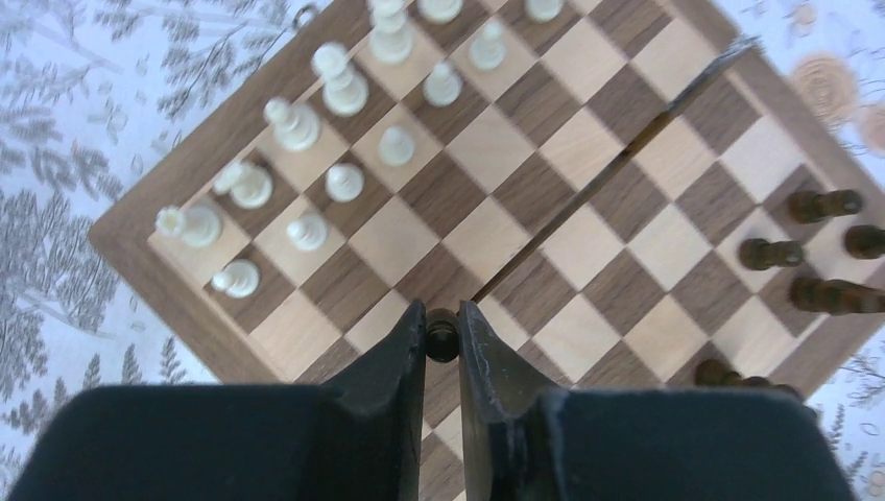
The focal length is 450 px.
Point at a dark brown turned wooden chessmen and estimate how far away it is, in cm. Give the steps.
Position in the image: (828, 296)
Endpoints: (836, 315), (838, 280)
Span in pixels = √((838 − 836)² + (315 − 280)²) = 35 px
Physical span ≈ 1.5 cm
Distance = focal length × physical span / span in pixels = 450 × 1.5 / 35 = 19.3 cm
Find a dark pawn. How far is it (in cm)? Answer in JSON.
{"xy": [763, 255], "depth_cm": 20.0}
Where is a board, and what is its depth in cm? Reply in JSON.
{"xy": [635, 276], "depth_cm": 21.0}
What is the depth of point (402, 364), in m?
0.089
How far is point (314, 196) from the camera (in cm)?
20.4
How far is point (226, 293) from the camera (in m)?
0.202
